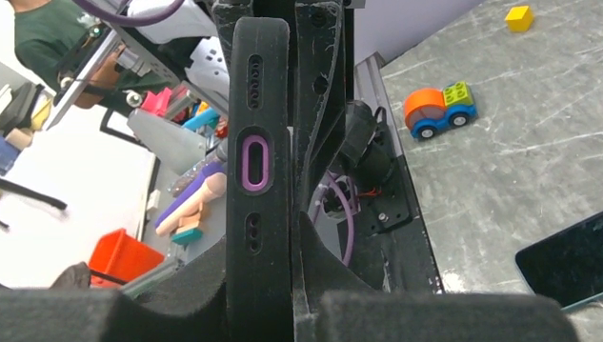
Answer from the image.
Estimate the true distance between point x=547, y=231 and point x=361, y=116. Use mm. Number only.
Answer:
244
distance camera point x=391, y=240
Use mm. Number only.
Answer:
554
So how far away from us is point x=361, y=116 in this picture in mm? Number only.
Answer:
531
For the log: distance between point x=253, y=39 and point x=61, y=166 in mm? Number only.
Answer:
3028
